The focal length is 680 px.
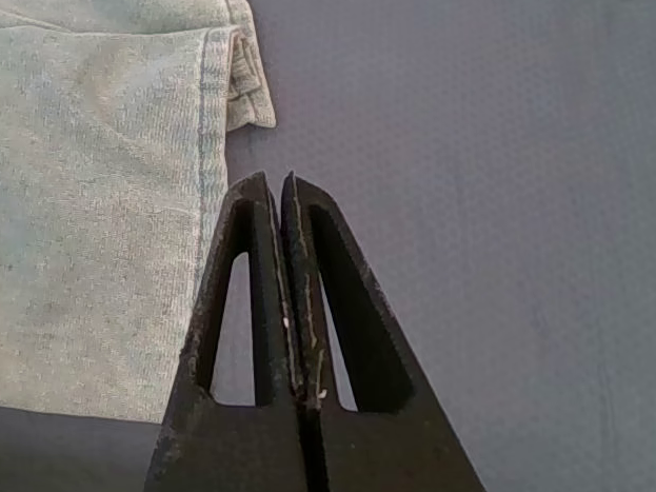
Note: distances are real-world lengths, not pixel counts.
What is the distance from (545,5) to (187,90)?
235 millimetres

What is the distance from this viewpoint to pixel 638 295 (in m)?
0.364

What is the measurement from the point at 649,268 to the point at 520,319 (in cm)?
7.4

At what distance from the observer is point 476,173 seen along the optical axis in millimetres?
379

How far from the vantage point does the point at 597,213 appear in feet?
1.248

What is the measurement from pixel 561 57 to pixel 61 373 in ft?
1.096

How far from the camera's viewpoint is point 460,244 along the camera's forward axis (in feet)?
1.188

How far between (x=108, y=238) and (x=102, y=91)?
0.084m

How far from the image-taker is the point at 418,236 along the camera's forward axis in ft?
1.179

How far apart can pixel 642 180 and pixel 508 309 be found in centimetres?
11.1

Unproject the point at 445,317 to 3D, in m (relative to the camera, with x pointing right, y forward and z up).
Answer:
(0.055, 0.346, -0.034)

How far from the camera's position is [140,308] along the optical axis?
0.319 metres

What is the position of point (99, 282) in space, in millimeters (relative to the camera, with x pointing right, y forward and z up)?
(-111, 319, -18)

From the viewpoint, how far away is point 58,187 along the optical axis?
32.3 cm

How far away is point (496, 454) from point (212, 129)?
0.670 feet

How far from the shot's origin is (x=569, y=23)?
43.5cm

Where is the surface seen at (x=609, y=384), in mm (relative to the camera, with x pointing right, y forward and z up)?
(128, 343, -63)

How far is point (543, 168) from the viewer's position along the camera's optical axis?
387mm
